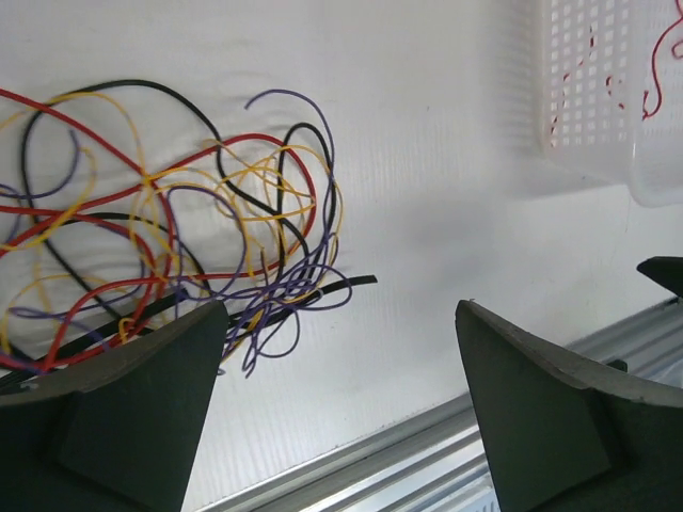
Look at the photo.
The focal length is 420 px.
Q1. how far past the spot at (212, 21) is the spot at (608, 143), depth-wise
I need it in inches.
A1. 2.7 in.

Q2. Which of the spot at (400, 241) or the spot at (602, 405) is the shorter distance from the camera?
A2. The spot at (602, 405).

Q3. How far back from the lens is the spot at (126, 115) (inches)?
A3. 9.2 in.

